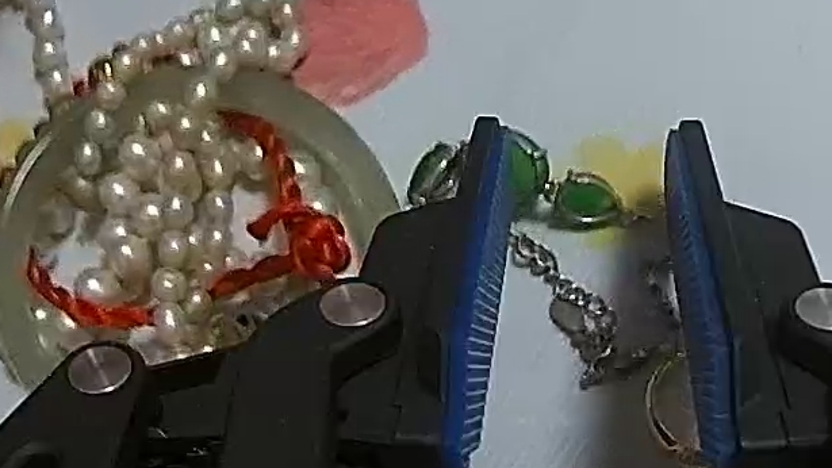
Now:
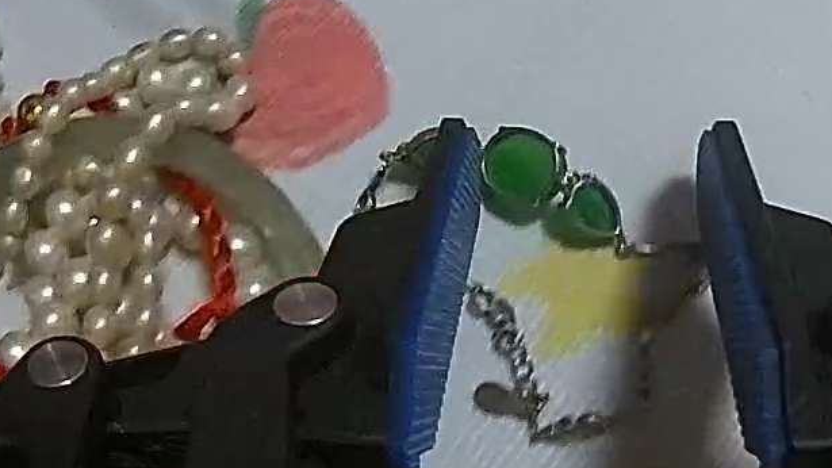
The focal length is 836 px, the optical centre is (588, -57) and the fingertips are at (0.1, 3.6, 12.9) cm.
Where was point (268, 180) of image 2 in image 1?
[326, 107]
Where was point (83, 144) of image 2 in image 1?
[153, 89]
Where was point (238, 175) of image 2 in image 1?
[298, 106]
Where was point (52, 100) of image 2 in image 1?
[121, 56]
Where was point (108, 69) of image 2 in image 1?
[172, 28]
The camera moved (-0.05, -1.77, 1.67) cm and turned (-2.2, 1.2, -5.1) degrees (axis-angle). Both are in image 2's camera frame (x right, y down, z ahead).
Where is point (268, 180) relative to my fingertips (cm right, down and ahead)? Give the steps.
In image 1: (326, 107)
Lens distortion: too large to triangulate
Depth by eye: about 11.5 cm
Right of the camera: about -4.8 cm
Down from the camera: about 3.6 cm
Offset = (right, down, depth) - fingertips = (-4.8, 3.6, 11.5) - (0.1, 3.6, 12.9) = (-4.9, 0.0, -1.4) cm
Between the fingers? maybe
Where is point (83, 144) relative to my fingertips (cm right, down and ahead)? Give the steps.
In image 1: (153, 89)
Lens distortion: too large to triangulate
Depth by eye: about 10.9 cm
Right of the camera: about -7.8 cm
Down from the camera: about 3.1 cm
Offset = (right, down, depth) - fingertips = (-7.8, 3.1, 10.9) - (0.1, 3.6, 12.9) = (-7.9, -0.5, -2.0) cm
Between the fingers? no
